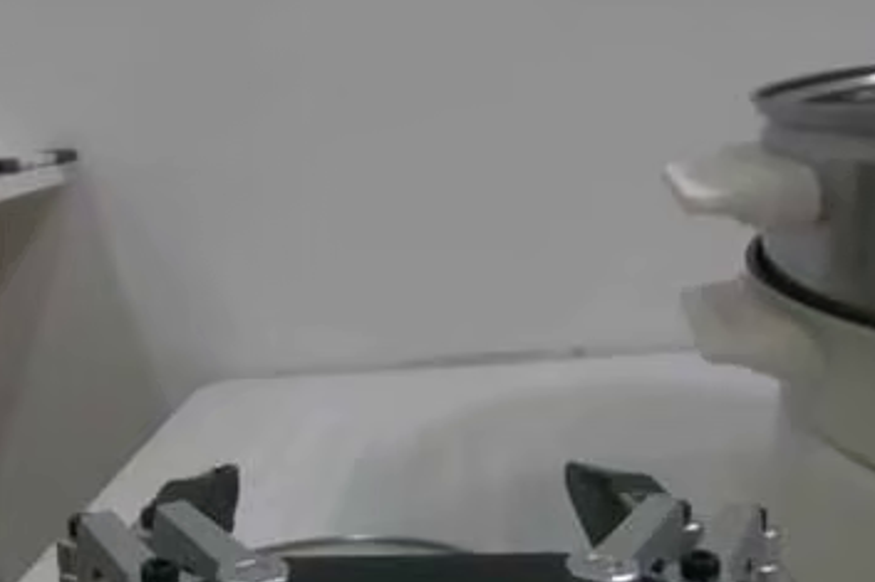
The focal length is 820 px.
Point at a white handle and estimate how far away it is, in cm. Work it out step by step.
Pixel: (742, 184)
Opposite edges: (670, 186), (819, 186)
Size in the image = 819 − 670 = 149 px
Actual size ≈ 5.3 cm
Depth = focal length × actual size / size in the image = 820 × 5.3 / 149 = 29.2 cm
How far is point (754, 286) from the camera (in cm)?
33.8
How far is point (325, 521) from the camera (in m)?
0.488
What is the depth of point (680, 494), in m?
0.453
